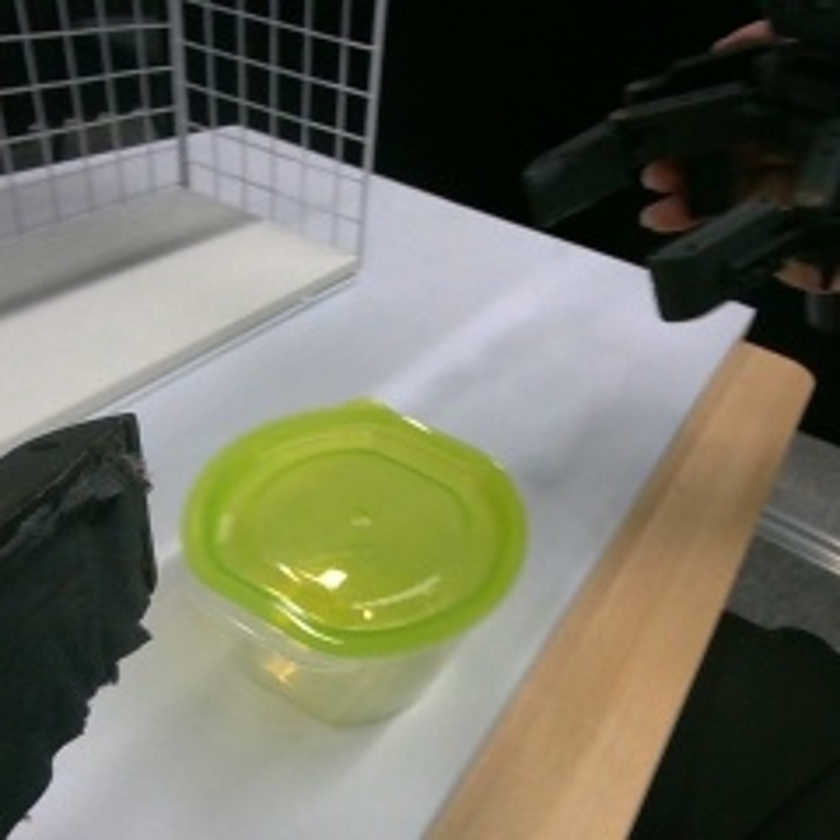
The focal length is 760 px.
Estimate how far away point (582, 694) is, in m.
0.293
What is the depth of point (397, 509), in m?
0.249
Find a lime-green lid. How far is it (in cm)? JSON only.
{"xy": [351, 533], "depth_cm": 23.7}
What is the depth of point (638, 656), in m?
0.313
